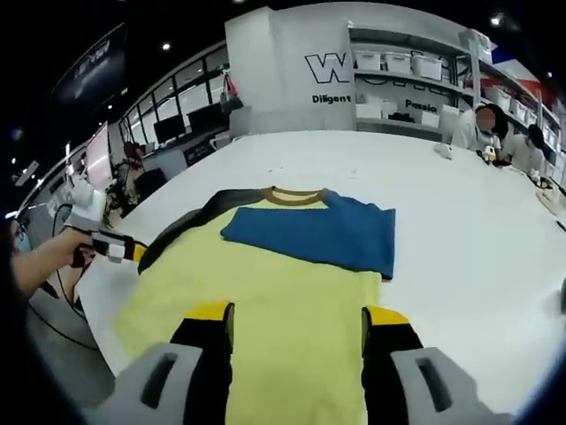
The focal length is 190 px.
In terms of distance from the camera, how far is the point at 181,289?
220 mm

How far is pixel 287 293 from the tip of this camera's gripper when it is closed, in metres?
0.083

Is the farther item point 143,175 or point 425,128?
point 143,175

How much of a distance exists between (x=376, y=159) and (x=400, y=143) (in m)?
0.292

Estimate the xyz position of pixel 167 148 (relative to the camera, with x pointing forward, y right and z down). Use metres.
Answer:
(1.897, -1.632, -0.956)

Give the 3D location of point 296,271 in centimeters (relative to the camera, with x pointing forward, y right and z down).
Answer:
(22.9, 0.5, 6.2)

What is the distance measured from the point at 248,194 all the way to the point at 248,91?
8.128 ft

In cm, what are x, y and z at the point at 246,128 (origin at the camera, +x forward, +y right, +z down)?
(200.6, -56.0, -111.9)

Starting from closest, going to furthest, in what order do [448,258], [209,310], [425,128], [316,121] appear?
1. [209,310]
2. [448,258]
3. [316,121]
4. [425,128]

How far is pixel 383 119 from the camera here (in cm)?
154.0

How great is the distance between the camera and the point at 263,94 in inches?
83.13

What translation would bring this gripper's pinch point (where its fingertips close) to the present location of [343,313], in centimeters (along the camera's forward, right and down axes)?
(4.6, 4.2, 4.1)

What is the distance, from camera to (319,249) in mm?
250

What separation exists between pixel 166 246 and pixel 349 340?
0.334 m

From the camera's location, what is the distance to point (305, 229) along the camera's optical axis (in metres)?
0.287

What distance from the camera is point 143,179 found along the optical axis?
193.5cm

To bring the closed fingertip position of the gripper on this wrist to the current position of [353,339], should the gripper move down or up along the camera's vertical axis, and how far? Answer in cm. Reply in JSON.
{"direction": "down", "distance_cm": 6.0}

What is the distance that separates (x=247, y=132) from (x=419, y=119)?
2.051 meters

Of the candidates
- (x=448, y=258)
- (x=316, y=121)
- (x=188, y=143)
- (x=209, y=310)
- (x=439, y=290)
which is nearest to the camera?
(x=209, y=310)

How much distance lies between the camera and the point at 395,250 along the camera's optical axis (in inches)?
9.22

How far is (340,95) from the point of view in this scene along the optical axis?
6.622 feet

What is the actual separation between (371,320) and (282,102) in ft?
8.868

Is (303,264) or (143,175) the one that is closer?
(303,264)

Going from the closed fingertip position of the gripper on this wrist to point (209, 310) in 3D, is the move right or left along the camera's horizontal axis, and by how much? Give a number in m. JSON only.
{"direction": "left", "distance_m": 0.057}

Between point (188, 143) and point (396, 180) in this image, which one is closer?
point (396, 180)

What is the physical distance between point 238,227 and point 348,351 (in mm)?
254

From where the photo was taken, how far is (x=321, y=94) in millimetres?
2081
